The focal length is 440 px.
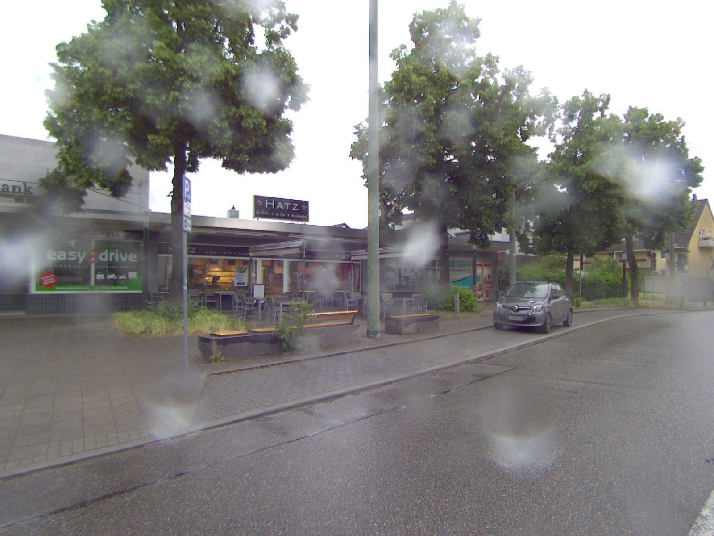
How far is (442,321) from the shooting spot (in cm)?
1473

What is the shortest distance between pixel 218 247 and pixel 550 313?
1407 cm

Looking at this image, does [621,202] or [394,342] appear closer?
[394,342]

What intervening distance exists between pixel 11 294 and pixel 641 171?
29.2 m

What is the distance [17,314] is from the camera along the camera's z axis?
15074 mm

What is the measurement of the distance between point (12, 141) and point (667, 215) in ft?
108

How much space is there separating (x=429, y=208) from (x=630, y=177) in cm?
1131

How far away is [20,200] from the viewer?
1486cm

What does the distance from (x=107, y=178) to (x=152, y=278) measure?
19.0 feet

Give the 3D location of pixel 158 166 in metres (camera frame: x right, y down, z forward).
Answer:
(-5.19, -2.55, 11.39)

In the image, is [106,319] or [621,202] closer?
[106,319]

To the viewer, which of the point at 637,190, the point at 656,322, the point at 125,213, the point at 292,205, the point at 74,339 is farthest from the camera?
the point at 637,190

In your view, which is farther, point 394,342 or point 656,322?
point 394,342

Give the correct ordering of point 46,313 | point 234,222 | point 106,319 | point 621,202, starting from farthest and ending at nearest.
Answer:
1. point 621,202
2. point 234,222
3. point 46,313
4. point 106,319

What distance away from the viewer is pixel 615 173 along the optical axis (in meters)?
22.8

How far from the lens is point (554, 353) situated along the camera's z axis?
9389 mm

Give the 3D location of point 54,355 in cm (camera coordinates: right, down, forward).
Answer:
(-576, 160, 820)

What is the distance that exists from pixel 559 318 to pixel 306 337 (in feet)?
33.0

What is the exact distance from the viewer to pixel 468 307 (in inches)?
773

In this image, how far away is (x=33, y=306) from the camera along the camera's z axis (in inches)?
635

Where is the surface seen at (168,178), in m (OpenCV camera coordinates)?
(-5.95, -2.71, 13.73)

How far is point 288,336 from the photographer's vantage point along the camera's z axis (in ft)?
30.1

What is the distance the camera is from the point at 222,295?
65.6 ft
